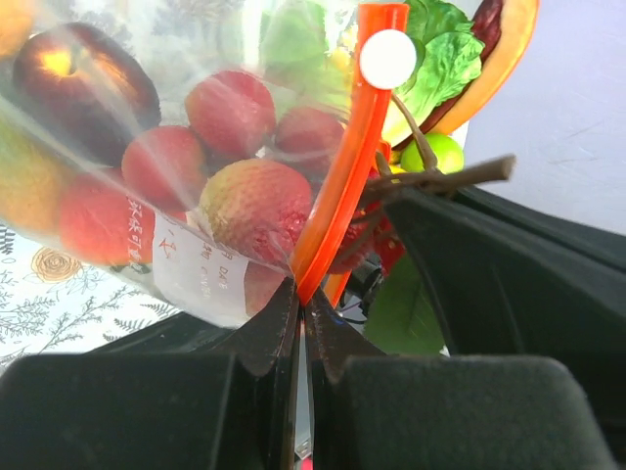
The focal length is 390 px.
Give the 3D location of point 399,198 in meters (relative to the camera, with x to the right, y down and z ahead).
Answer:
(0.030, -0.013, 0.121)

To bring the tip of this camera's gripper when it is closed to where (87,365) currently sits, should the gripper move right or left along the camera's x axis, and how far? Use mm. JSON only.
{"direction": "left", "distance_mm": 17}

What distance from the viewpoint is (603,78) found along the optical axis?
550 millimetres

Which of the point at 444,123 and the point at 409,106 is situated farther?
the point at 444,123

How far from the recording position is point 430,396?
0.031 m

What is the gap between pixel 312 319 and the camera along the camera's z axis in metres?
0.100

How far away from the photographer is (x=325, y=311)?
10.4cm

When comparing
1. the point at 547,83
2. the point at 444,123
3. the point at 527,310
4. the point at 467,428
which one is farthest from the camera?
the point at 547,83

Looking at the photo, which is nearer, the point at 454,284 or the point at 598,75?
the point at 454,284

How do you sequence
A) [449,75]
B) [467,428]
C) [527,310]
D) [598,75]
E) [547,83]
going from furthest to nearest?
[547,83] > [598,75] > [449,75] > [527,310] > [467,428]

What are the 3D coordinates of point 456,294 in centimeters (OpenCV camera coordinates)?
(5.1, 1.9, 12.9)

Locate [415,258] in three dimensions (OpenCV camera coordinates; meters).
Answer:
(0.038, 0.007, 0.132)

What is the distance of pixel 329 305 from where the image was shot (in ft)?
0.363

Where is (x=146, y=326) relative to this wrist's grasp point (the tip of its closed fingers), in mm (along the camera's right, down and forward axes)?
(-180, 82, 287)

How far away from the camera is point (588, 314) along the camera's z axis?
0.333 feet

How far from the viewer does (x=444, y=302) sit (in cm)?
13.3

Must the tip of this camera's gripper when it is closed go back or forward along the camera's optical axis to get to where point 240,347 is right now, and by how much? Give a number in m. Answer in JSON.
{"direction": "back", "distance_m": 0.069}

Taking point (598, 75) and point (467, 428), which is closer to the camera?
point (467, 428)

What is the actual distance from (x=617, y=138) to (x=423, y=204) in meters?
0.629

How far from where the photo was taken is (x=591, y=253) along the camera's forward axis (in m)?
0.108

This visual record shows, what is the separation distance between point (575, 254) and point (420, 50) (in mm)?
325

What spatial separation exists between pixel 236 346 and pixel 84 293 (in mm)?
352

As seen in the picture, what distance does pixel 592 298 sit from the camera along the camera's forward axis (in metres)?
0.099

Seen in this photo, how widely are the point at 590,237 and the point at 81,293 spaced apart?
39.9 cm

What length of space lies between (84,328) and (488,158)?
2.271 ft

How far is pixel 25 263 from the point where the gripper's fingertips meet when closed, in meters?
0.295
